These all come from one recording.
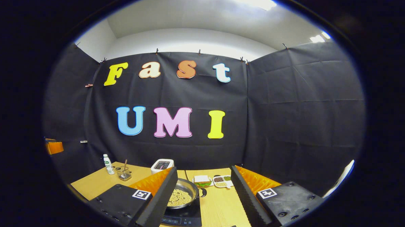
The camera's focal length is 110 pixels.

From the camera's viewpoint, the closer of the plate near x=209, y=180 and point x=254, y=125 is the plate near x=209, y=180.
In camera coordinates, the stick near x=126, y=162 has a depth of 601 millimeters.
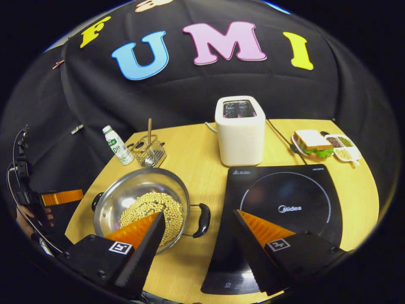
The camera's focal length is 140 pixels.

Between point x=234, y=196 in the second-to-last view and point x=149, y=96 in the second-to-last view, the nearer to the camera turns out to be point x=234, y=196 in the second-to-last view.
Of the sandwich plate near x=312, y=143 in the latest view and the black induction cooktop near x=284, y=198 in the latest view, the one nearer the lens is the black induction cooktop.
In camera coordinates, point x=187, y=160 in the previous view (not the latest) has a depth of 972 millimeters.
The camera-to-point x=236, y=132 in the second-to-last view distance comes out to 1111 millimeters.
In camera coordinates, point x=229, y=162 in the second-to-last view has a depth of 1048 millimeters.
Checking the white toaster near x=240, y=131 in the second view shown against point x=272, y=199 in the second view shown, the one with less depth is point x=272, y=199 in the second view shown.
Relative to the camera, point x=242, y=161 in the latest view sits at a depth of 387 millimeters.
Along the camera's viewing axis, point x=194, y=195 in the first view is 393 millimeters out.
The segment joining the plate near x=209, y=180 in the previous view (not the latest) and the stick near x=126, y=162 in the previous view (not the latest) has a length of 644 millimeters.
